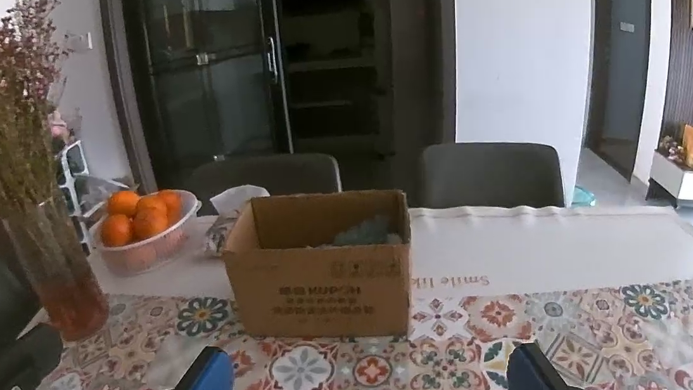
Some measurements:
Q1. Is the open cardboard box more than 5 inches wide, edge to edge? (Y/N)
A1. Y

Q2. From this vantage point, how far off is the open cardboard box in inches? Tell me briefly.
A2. Measured from the camera, the open cardboard box is 18.7 inches away.

